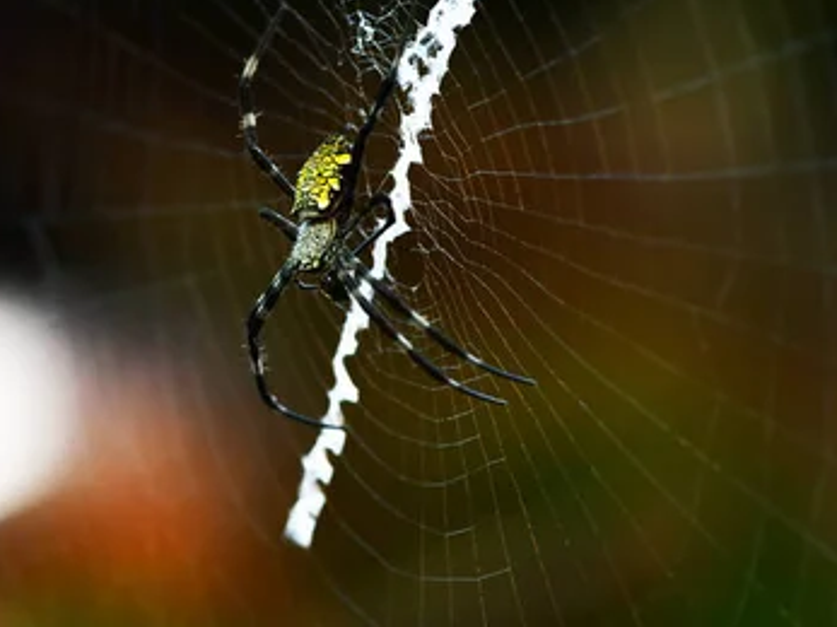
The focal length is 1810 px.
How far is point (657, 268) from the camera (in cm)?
24.8
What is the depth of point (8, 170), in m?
0.319
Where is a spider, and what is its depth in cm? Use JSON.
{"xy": [338, 244], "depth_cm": 27.2}
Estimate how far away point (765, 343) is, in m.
0.229
